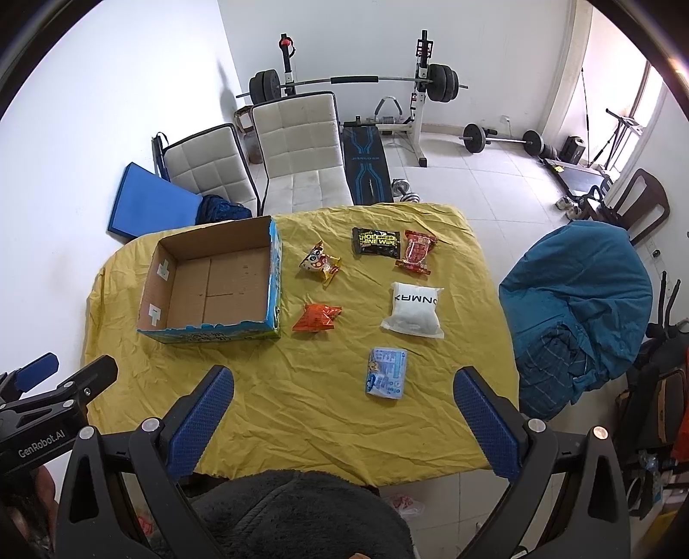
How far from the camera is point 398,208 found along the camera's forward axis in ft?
2.230

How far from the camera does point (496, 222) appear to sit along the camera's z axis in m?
1.556

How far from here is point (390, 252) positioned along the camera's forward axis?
0.616 m

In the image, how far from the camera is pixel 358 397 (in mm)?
481

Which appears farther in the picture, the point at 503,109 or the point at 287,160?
the point at 503,109

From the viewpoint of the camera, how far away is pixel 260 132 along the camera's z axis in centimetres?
102.1

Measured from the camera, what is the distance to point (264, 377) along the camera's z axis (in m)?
0.503

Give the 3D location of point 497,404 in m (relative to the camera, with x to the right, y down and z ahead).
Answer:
(0.059, 0.043, 0.082)

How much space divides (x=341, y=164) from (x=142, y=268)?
101.7 centimetres

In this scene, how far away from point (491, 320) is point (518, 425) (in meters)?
0.526

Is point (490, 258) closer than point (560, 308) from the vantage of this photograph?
No

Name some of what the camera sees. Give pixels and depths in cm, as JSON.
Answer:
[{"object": "red packet", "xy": [417, 251], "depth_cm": 59.4}, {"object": "white pouch", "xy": [414, 312], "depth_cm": 50.2}, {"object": "light blue pack", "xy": [386, 373], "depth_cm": 46.9}, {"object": "orange packet", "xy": [316, 318], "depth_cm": 51.3}, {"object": "cartoon snack bag", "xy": [320, 262], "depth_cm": 58.3}, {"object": "yellow cloth", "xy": [280, 409], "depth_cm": 47.4}]

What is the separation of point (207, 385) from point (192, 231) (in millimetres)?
578

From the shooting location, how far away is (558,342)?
638 millimetres

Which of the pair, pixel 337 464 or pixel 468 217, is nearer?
pixel 337 464

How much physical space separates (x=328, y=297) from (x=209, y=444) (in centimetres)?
42.0

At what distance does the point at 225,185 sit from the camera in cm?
108.0

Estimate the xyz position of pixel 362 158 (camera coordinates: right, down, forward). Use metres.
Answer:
(0.141, -0.915, 1.645)
